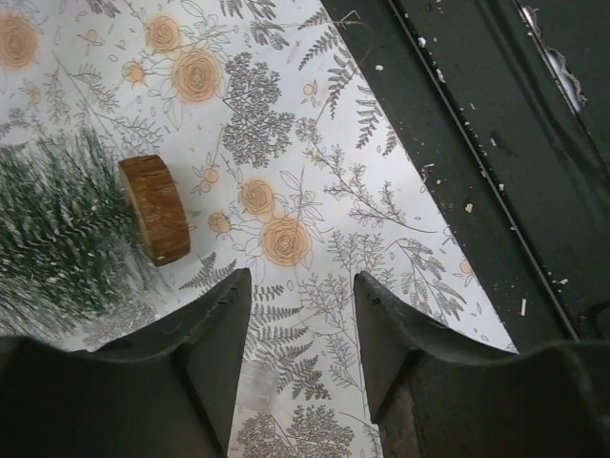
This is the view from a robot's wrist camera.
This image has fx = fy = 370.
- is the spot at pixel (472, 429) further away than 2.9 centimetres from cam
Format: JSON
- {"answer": true}
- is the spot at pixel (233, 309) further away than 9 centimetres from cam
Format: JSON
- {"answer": true}
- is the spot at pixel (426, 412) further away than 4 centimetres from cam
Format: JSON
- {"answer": true}
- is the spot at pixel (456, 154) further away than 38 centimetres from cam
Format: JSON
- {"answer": false}
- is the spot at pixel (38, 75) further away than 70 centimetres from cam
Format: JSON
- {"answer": false}
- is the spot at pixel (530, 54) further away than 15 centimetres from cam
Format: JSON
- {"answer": true}
